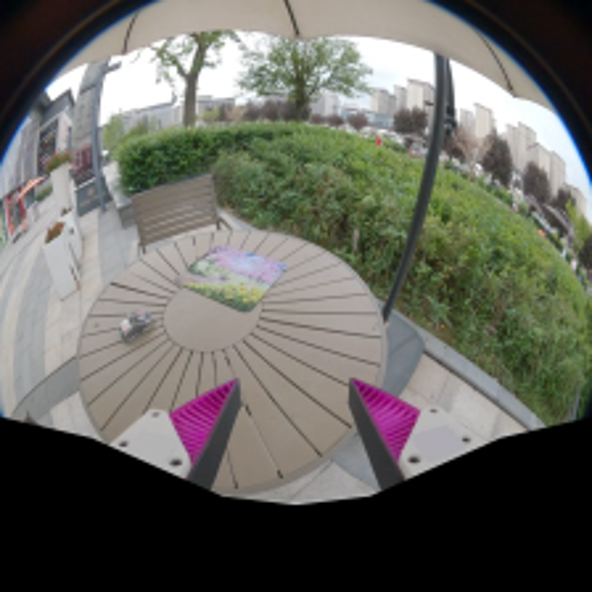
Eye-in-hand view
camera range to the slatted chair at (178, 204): 1107 millimeters.
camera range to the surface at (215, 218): 1245 millimeters.
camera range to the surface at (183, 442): 77 millimeters.
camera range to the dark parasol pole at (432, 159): 641 millimeters.
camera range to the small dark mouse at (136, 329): 445 millimeters.
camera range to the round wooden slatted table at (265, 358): 452 millimeters.
